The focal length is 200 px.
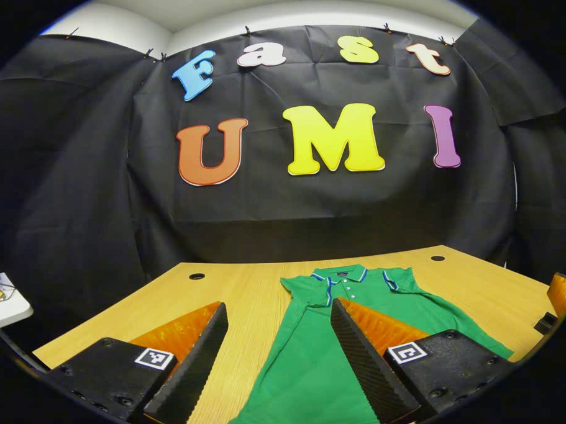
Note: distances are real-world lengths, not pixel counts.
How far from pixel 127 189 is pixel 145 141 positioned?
24.7 centimetres

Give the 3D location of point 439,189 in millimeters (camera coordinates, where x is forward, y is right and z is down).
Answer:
(633, 647, -112)

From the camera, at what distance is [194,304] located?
0.400 m

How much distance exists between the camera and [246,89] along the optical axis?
66.0 centimetres

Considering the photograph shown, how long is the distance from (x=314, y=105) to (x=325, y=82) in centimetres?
14.3

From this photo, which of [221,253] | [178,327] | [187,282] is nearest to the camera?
[178,327]

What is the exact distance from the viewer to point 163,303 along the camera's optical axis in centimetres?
38.3

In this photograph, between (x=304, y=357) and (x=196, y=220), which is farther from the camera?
(x=196, y=220)

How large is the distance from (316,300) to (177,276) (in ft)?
1.525

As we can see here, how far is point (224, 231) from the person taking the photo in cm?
70.2

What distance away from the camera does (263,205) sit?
2.252ft

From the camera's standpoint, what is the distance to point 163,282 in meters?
0.517

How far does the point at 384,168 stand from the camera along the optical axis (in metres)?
0.641

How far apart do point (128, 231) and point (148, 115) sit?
0.589 m

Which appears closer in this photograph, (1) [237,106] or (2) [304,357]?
(2) [304,357]

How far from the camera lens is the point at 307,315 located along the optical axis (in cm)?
35.5

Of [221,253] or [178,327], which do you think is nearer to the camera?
[178,327]

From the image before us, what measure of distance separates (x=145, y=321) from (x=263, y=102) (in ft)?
2.844

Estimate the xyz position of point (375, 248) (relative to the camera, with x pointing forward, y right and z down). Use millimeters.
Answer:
(681, 349, 152)

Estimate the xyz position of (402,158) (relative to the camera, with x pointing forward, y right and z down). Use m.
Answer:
(0.631, 0.450, -0.231)

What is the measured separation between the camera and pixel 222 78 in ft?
2.153

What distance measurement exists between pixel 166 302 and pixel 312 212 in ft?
1.813

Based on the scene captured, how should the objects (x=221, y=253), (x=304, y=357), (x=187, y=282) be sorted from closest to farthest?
(x=304, y=357) < (x=187, y=282) < (x=221, y=253)
